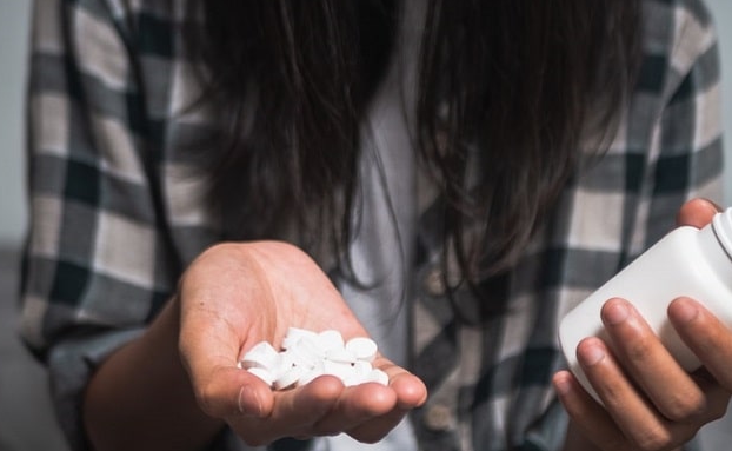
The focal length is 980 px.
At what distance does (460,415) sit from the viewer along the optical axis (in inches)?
30.9

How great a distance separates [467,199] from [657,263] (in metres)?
0.24

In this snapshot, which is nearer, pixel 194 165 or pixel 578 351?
pixel 578 351

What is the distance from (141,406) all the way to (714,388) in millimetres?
388

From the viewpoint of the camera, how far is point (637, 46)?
2.49 feet

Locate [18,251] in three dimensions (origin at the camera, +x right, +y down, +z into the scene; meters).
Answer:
(-0.56, 0.04, 1.61)

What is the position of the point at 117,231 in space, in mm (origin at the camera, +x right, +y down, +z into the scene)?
(-197, 5, 783)

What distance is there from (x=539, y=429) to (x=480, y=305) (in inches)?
4.2

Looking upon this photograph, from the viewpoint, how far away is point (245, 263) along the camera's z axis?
57cm

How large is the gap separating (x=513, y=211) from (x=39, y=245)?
1.21 ft

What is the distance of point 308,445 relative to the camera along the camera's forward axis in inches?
29.1

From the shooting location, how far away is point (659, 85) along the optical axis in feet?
2.61

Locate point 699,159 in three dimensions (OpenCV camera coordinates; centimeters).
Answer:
(28, -6, 82)

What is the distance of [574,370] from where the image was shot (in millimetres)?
534

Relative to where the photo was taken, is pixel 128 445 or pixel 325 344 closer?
pixel 325 344

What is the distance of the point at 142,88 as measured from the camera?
2.59 feet

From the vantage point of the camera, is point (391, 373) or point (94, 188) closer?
point (391, 373)

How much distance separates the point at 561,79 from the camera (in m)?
0.71

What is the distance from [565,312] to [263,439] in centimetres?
38

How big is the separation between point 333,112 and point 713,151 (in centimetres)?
35

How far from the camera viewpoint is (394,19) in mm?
733
